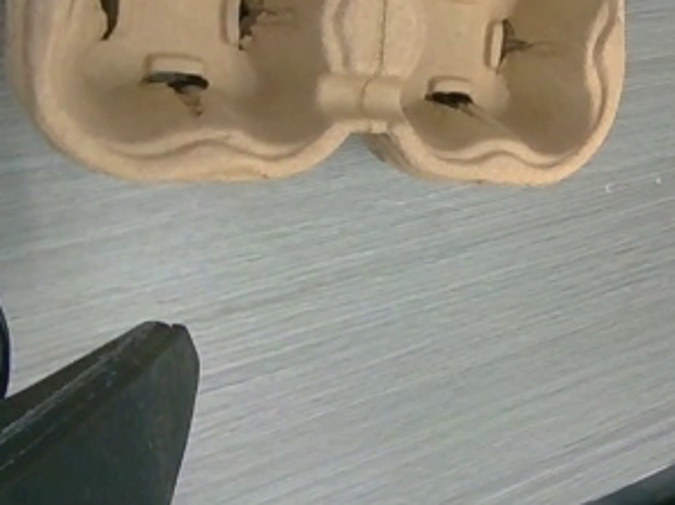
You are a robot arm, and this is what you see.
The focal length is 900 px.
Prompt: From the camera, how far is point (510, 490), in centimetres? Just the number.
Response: 45.7

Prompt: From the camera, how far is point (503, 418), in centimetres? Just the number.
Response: 44.4

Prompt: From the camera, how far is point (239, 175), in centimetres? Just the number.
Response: 28.9

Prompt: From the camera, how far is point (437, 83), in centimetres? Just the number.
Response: 35.3

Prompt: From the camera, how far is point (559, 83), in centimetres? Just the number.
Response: 34.6

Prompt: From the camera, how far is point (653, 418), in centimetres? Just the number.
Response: 48.9

